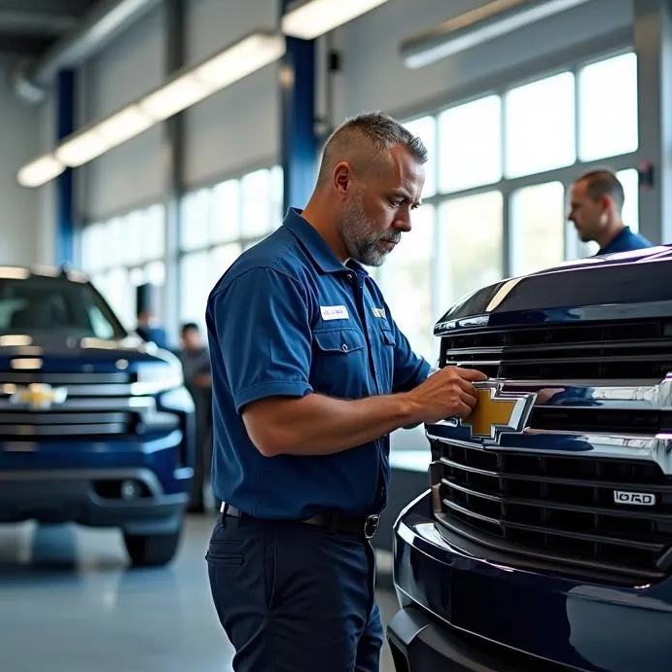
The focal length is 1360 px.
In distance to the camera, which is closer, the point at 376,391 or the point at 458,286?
the point at 376,391

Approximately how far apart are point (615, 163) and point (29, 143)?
50.4 feet

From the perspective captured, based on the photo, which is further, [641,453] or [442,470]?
[442,470]

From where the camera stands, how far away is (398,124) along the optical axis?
2.61 m

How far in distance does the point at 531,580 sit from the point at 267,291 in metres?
0.68

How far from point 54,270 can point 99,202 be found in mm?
12703

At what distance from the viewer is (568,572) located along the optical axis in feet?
6.75

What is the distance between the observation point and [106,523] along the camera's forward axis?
269 inches

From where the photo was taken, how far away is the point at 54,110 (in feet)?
69.8

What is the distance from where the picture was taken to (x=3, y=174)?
22502mm

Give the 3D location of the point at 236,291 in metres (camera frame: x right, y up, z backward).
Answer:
(-0.18, 0.08, -2.42)

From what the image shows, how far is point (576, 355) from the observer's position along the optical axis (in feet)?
7.12

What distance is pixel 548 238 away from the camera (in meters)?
10.0

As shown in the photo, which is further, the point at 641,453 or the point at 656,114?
the point at 656,114

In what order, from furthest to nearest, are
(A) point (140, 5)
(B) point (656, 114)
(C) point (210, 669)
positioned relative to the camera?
(A) point (140, 5)
(B) point (656, 114)
(C) point (210, 669)

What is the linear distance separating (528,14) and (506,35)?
0.95m

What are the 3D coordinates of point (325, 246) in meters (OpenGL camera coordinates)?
(-0.02, 0.17, -2.57)

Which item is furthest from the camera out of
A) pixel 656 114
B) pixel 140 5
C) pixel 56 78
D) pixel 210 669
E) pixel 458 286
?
pixel 56 78

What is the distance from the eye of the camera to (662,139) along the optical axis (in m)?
8.39

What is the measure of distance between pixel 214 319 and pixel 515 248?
810 centimetres

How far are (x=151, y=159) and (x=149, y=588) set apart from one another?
1194cm

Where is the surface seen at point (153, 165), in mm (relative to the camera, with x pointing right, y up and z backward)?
(-2446, 2278, -18054)

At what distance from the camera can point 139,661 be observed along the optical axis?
5.21 metres
